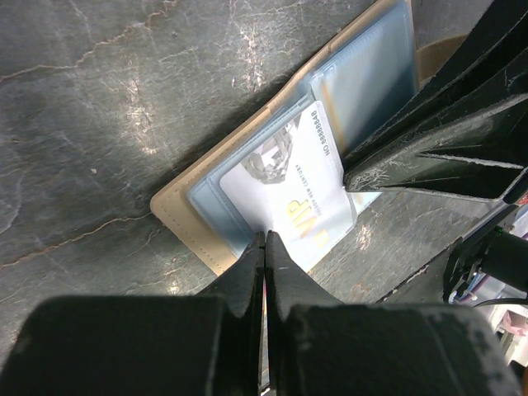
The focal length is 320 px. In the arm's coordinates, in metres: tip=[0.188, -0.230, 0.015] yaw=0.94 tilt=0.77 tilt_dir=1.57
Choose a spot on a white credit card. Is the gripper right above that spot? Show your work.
White credit card: at (285, 189)
Spot straight below the gripper: (251, 232)
Offset right in the picture ≈ 0.011 m
Offset up in the picture ≈ 0.023 m
Picture right, in the arm's axes = (cos(yaw), sin(yaw)) = (cos(0.94), sin(0.94)) = (0.590, 0.808)
Picture up, in the arm's axes = (-sin(yaw), cos(yaw)) = (-0.808, 0.590)
Move = offset right · picture right + offset up · picture up = 0.011 · (0.590, 0.808) + 0.023 · (-0.808, 0.590) = (-0.012, 0.022) m
Target = tip + move = (0.188, -0.230) + (-0.012, 0.022) = (0.176, -0.208) m
Length of the move = √((-0.012)² + 0.022²) = 0.025 m
Lined up (within 0.02 m)? 0.025 ≥ 0.02, so no
